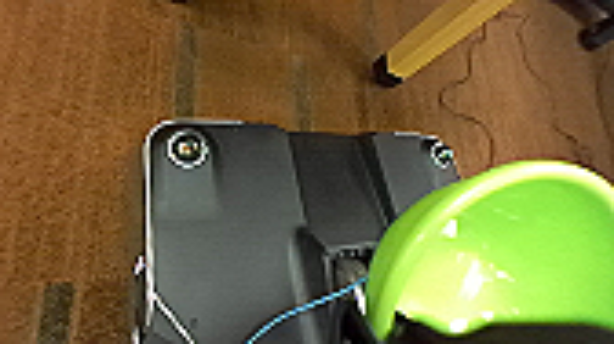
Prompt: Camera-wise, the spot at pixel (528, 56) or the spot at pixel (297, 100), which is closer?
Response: The spot at pixel (297, 100).

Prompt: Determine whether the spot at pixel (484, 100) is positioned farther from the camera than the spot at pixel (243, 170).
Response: Yes.

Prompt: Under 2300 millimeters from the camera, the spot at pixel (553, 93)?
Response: Yes.

